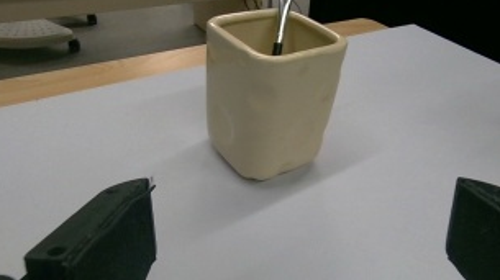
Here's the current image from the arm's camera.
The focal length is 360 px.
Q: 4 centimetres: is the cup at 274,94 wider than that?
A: Yes.
